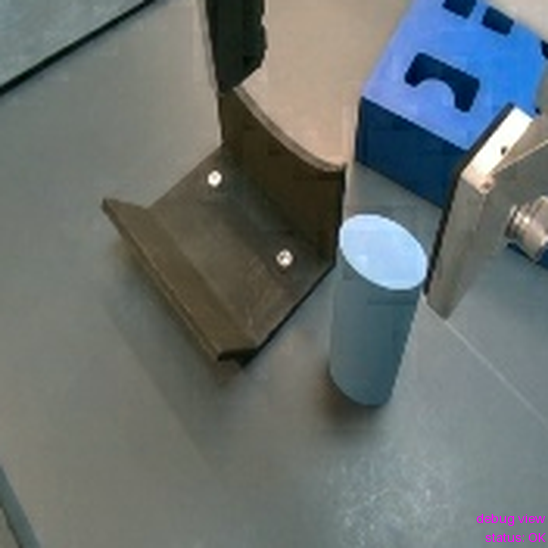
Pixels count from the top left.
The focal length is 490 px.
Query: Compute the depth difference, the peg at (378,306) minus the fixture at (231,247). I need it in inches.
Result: -4.6 inches.
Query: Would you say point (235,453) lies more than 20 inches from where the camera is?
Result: No.
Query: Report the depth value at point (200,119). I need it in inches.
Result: 16.0 inches.
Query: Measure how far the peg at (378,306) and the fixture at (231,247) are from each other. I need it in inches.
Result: 5.6 inches.
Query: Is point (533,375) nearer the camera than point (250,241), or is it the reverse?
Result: Point (533,375).
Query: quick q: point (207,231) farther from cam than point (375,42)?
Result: No.
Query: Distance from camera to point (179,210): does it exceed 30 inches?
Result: No.
